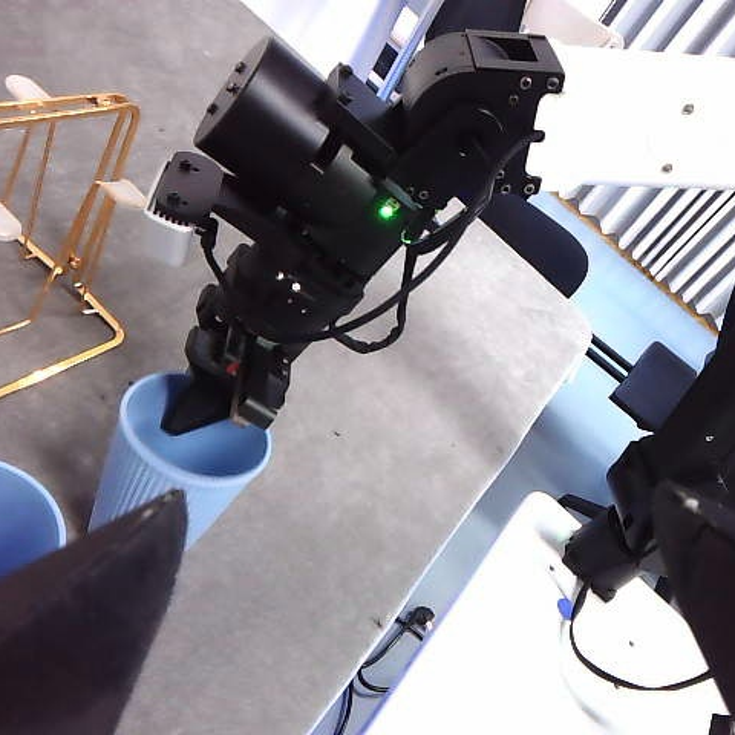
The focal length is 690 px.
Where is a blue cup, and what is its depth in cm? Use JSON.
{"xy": [207, 450], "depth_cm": 40.6}
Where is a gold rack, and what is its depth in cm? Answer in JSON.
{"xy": [45, 114], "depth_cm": 39.1}
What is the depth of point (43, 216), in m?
0.565
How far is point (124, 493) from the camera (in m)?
0.373
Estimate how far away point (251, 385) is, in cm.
37.7
